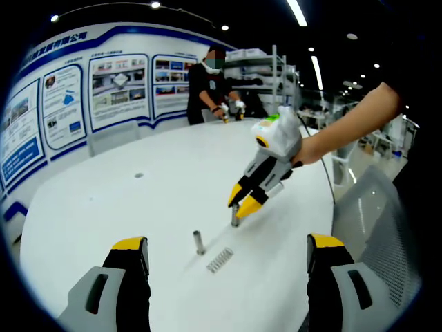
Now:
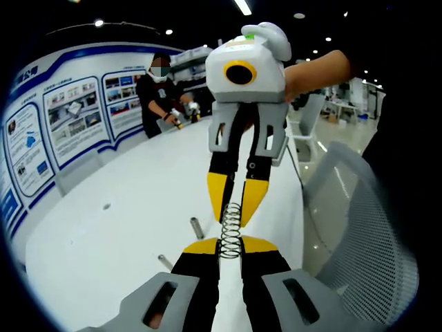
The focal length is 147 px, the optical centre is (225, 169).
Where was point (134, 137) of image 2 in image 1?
[175, 120]
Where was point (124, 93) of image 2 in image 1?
[173, 77]
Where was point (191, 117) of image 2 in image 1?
[236, 115]
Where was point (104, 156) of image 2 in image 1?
[142, 131]
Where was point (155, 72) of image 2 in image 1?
[209, 63]
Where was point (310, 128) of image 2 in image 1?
[347, 152]
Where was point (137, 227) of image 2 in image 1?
[169, 201]
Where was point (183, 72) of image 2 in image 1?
[233, 69]
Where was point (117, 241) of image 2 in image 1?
[143, 209]
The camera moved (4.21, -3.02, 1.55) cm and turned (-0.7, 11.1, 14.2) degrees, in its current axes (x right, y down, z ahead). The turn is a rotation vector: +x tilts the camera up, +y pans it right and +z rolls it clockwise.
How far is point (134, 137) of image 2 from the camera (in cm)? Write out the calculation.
Same point in image 1: (175, 120)
Lens distortion: too large to triangulate
Estimated depth ≈ 211.9 cm
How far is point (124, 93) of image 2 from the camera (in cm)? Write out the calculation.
Same point in image 1: (173, 77)
Lens distortion: too large to triangulate
Estimated depth ≈ 174.7 cm
